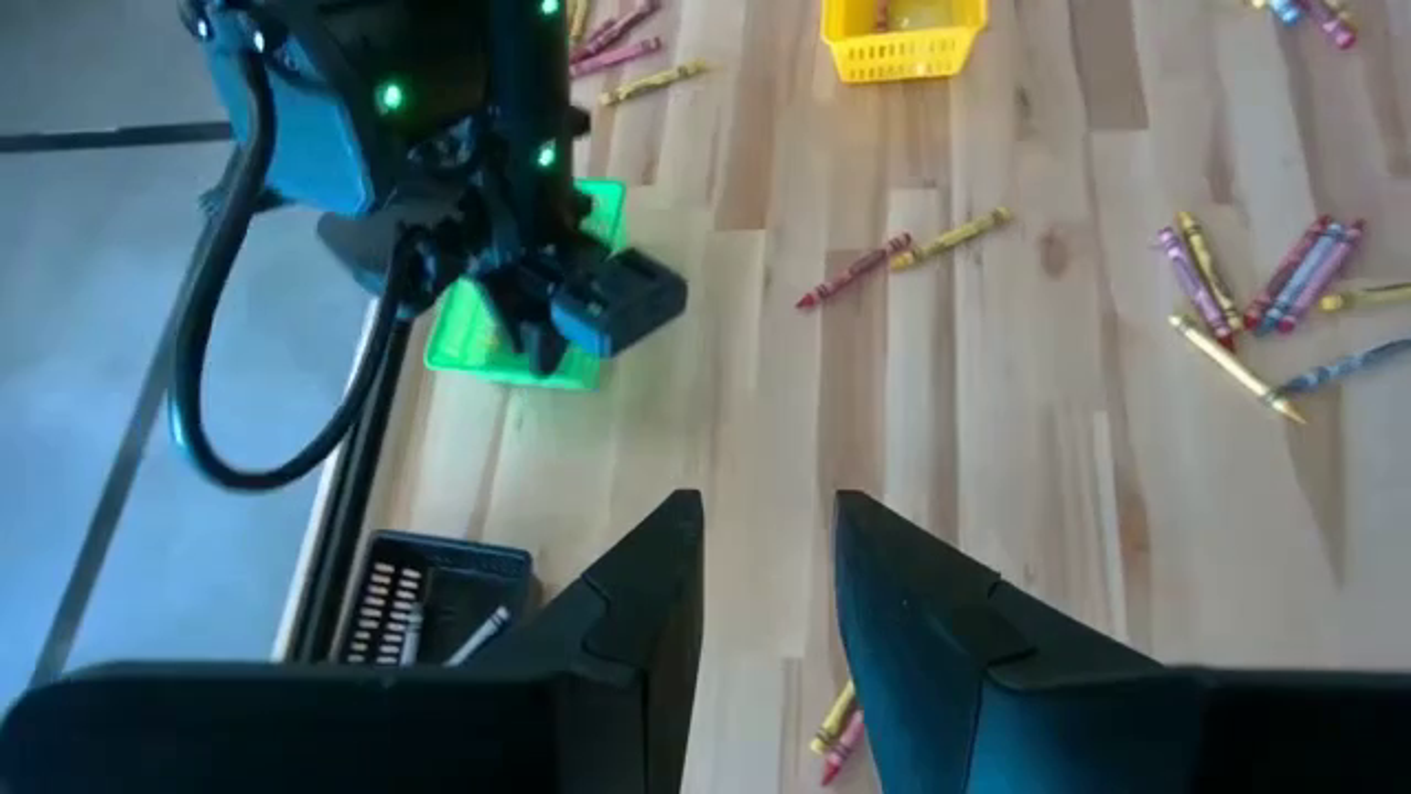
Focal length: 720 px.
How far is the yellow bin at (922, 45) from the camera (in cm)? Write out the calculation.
Physical size ≈ 10.2 cm
Edges: (825, 41), (973, 41)
Size in the image = 973 - 825 = 148 px
Depth = focal length * physical size / size in the image = 720 * 10.2 / 148 = 49.6 cm
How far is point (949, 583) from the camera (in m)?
0.073
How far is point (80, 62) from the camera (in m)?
2.260
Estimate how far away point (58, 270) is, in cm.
194.8
